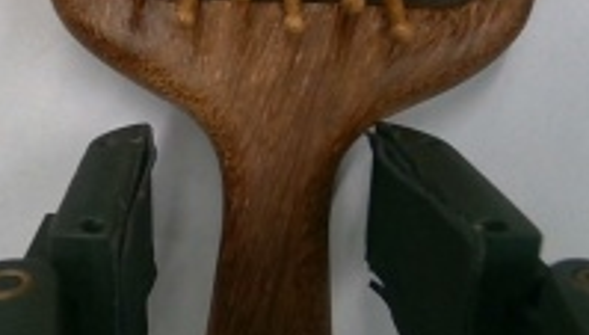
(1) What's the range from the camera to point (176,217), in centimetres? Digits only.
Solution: 11.7
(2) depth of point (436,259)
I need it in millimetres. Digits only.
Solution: 80
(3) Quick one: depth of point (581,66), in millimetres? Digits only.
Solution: 128
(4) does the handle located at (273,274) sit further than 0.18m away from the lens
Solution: nope
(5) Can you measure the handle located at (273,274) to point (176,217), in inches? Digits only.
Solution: 1.2
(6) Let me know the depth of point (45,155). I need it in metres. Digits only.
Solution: 0.115
